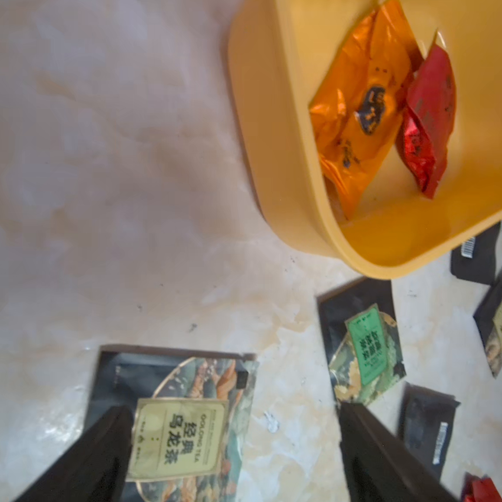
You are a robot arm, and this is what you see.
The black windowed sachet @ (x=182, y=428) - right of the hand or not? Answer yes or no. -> No
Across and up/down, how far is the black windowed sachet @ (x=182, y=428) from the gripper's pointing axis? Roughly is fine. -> 0.03m to the left / 0.07m down
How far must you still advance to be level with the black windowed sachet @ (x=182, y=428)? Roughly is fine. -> 0.04m
